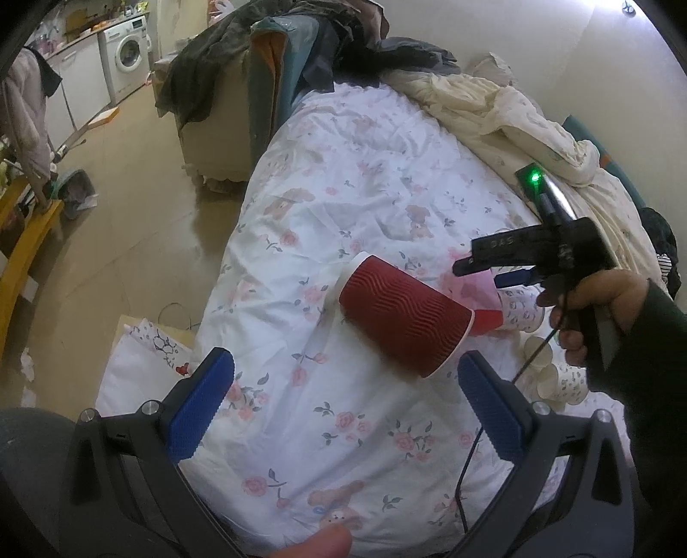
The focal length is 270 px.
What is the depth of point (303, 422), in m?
0.207
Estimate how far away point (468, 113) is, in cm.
55.1
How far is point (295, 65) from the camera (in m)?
0.383
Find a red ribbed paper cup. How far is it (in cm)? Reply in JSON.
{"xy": [416, 324], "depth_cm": 22.5}
